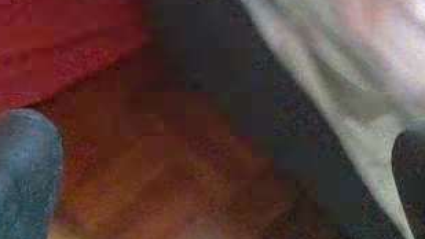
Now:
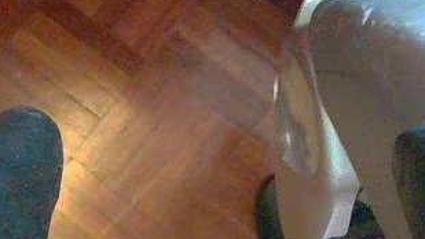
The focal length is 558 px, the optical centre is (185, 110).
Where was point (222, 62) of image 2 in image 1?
out of view
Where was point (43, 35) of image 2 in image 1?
hidden
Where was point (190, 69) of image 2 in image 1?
out of view
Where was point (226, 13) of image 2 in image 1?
out of view
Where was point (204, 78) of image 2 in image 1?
out of view
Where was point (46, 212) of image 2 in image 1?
on the gripper
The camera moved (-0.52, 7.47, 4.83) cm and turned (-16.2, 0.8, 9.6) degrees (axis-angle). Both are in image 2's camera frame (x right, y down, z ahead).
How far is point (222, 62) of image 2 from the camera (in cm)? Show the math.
In image 1: out of view, so can't triangulate
Depth by eye ≈ 58.6 cm
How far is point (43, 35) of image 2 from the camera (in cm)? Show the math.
In image 1: hidden, so can't triangulate
Depth by eye ≈ 58.9 cm
